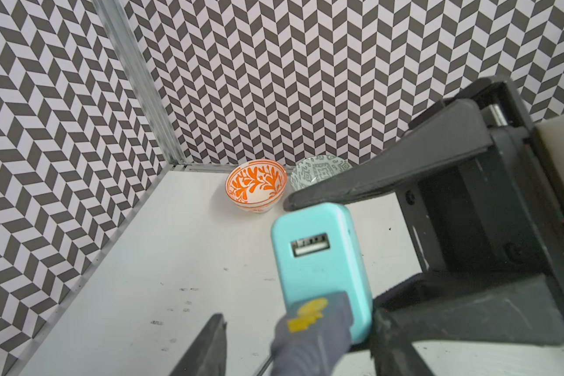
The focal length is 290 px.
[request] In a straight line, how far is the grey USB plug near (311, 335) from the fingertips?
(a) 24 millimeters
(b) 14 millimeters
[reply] a
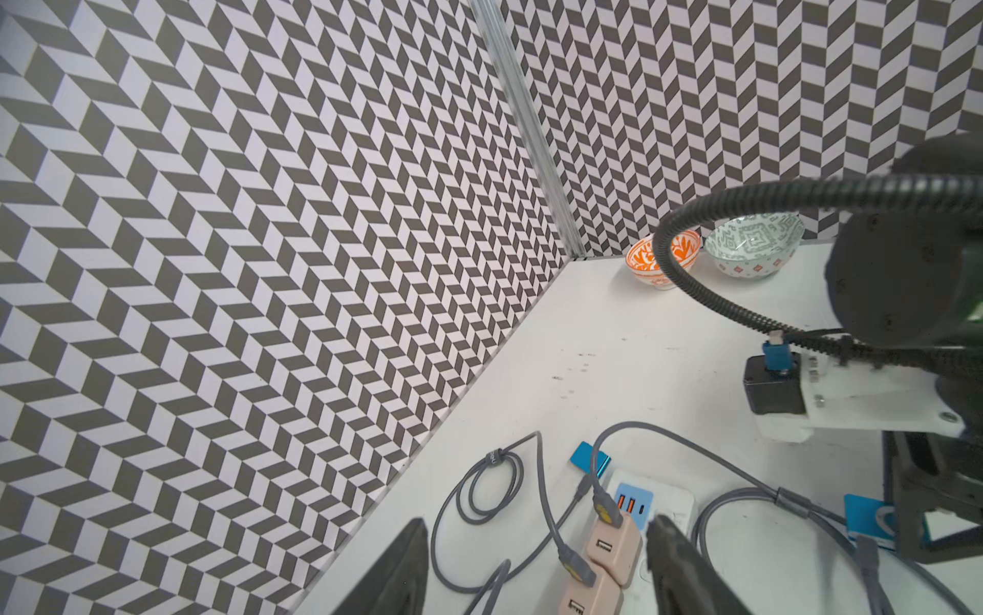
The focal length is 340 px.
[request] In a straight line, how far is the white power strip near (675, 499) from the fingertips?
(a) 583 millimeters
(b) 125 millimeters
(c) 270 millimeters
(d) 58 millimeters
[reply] c
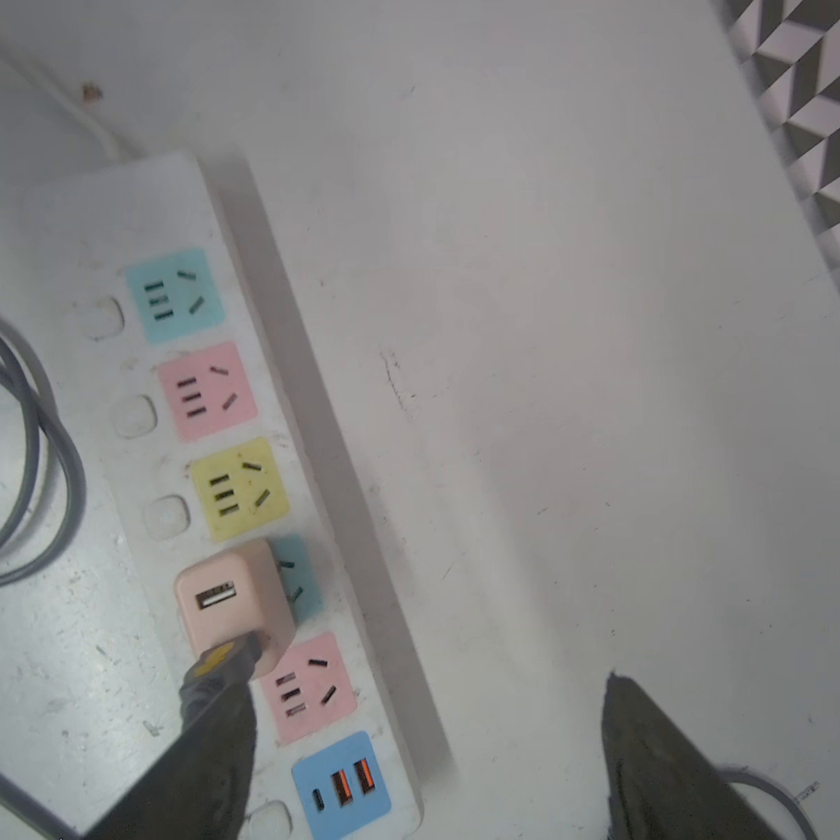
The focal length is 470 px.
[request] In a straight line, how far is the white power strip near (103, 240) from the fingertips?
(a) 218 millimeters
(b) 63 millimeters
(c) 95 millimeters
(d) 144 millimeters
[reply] a
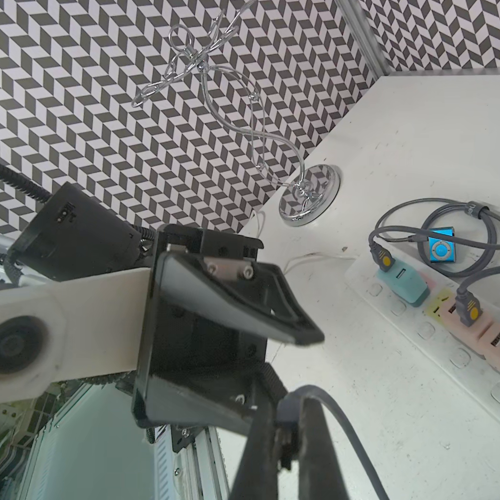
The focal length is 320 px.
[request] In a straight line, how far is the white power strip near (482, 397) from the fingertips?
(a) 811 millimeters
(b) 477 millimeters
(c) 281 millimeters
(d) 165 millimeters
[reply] c
